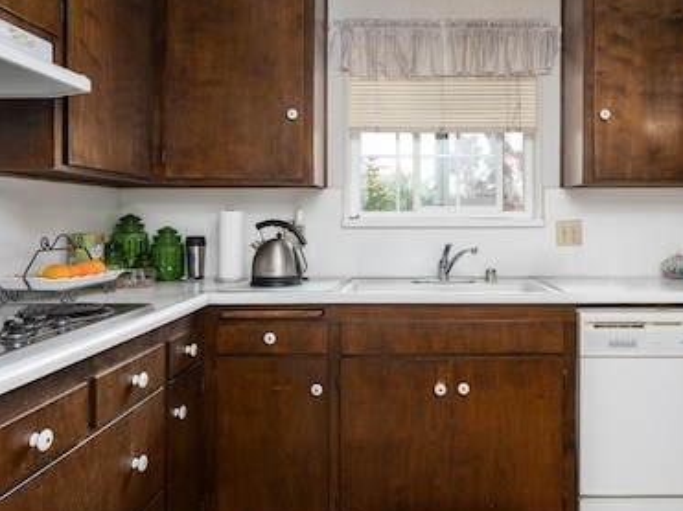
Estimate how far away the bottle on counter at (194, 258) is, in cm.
280.7
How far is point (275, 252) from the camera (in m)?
2.512
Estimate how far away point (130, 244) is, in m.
2.773
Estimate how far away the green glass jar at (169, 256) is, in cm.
280.5
